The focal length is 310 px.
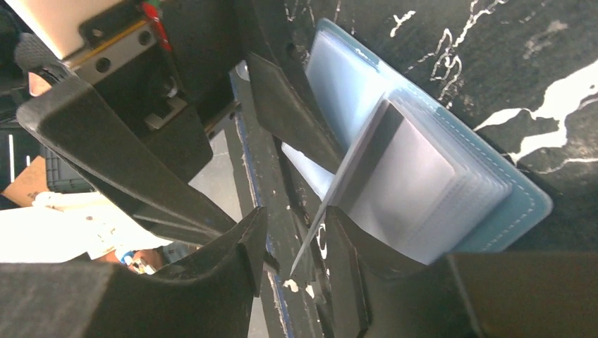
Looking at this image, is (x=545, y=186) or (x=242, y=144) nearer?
(x=545, y=186)

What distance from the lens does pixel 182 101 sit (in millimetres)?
157

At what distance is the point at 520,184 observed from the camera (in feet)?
0.359

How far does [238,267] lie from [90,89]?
7.6 cm

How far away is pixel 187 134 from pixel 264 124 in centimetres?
5.6

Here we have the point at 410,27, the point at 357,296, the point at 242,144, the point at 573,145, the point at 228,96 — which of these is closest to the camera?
the point at 357,296

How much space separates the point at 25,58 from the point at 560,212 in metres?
0.236

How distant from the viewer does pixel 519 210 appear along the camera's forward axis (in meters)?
0.110

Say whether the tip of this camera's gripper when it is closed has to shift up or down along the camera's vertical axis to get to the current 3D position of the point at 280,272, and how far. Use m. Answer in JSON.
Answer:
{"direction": "down", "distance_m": 0.084}

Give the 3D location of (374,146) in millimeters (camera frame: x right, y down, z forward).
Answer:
(36, -13, 148)

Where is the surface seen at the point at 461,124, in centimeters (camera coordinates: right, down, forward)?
(6.7, -2.0, 12.6)

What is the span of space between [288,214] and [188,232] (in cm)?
12.6

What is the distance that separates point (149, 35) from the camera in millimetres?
126

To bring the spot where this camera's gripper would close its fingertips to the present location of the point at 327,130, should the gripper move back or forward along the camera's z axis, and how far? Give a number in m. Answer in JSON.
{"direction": "forward", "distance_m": 0.026}

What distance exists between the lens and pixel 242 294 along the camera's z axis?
8.8cm

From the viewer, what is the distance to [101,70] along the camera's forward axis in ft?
0.386

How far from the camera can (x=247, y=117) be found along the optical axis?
13.40 inches

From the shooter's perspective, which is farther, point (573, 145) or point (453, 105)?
point (453, 105)

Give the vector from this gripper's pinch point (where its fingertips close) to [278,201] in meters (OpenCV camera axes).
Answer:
(-0.013, 0.011, 0.147)

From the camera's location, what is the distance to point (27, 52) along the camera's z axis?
14.7cm

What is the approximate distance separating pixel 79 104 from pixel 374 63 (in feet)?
0.440

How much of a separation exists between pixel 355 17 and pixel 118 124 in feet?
0.454

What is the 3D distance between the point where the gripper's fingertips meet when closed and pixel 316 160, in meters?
0.053

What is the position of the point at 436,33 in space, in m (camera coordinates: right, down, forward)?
(0.061, -0.061, 0.134)

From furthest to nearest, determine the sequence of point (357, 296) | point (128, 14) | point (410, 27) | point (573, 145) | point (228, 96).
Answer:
1. point (228, 96)
2. point (410, 27)
3. point (128, 14)
4. point (573, 145)
5. point (357, 296)

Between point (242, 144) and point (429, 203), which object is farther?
point (242, 144)

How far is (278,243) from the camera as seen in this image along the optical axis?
1.005ft
